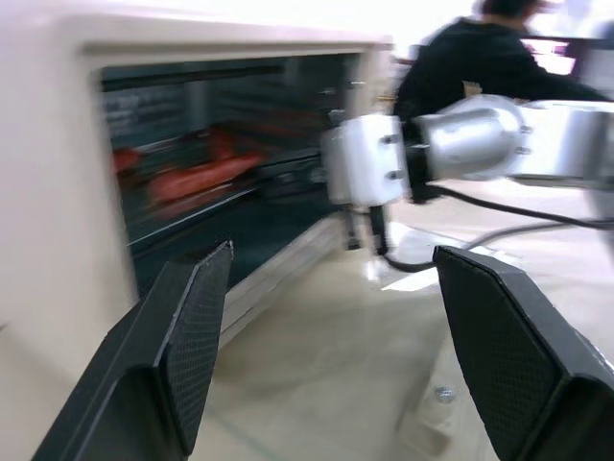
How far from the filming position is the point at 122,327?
64 millimetres

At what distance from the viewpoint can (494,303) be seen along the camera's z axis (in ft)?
0.238

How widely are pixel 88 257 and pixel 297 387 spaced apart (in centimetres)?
14.5

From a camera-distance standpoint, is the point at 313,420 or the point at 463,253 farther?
the point at 313,420

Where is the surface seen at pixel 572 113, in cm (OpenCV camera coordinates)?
(17.6, -7.8, 24.8)

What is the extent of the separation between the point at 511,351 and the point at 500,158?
8.55 inches

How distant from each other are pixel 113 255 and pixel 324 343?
159 mm

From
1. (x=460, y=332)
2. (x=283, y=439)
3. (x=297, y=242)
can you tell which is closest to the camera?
(x=460, y=332)

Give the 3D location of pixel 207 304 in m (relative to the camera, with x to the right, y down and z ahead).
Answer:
(-0.021, 0.015, 0.080)

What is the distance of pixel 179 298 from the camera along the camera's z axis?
0.068 meters

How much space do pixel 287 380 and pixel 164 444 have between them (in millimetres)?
178

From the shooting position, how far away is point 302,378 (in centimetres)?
23.6

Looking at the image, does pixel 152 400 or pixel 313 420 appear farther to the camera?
pixel 313 420

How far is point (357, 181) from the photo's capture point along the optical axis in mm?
224

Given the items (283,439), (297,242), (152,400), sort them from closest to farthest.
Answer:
(152,400)
(283,439)
(297,242)

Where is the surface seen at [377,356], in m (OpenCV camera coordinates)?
(0.047, 0.084, 0.253)

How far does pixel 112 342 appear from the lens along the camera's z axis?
0.062 m

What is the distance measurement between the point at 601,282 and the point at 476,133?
20.5cm

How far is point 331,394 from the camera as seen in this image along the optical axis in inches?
8.92

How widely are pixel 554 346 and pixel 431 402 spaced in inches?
7.23

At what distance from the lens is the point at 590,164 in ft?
0.825

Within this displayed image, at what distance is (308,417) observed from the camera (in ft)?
0.700

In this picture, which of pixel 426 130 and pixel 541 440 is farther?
pixel 426 130
